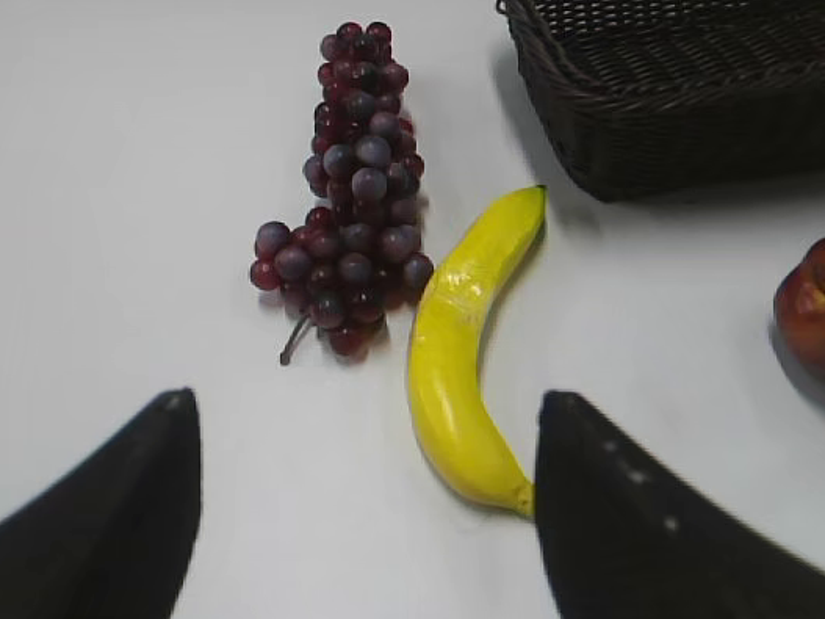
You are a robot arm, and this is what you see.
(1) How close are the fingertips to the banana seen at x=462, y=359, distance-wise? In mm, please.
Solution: 225
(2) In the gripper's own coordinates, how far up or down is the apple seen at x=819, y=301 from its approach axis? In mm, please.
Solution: 62 down
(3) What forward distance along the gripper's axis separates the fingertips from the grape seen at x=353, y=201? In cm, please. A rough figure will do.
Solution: 27
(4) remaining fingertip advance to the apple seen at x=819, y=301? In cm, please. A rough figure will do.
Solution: 19
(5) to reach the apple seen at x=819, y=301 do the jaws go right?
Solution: Yes.
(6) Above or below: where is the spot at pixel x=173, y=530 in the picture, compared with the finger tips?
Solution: Below.
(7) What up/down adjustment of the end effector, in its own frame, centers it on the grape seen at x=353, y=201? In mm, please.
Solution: 45 down
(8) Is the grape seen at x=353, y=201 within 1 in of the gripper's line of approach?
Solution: No.
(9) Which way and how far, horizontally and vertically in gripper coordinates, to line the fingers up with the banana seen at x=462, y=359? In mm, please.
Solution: 45 to the right, then 96 down
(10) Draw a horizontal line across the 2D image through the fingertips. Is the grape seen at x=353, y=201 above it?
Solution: Yes.
